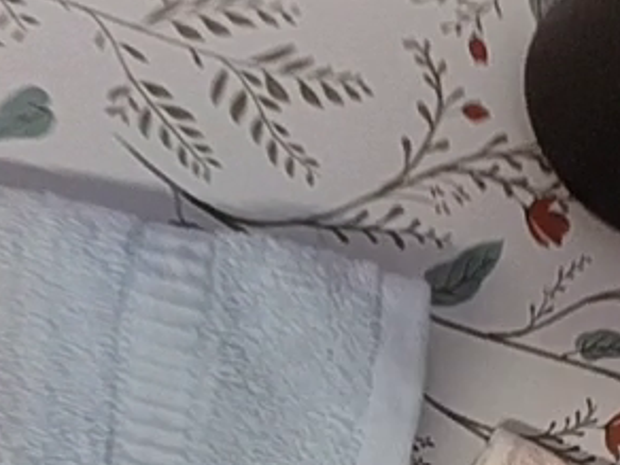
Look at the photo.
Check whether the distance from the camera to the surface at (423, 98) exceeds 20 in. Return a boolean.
False

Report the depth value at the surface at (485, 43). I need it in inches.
9.3 in.

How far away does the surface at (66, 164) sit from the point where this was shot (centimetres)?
21.4 cm.

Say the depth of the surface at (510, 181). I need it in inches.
8.9 in.

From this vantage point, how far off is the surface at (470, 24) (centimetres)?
23.7 cm.

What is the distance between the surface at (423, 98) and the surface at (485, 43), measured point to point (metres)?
0.032 m.

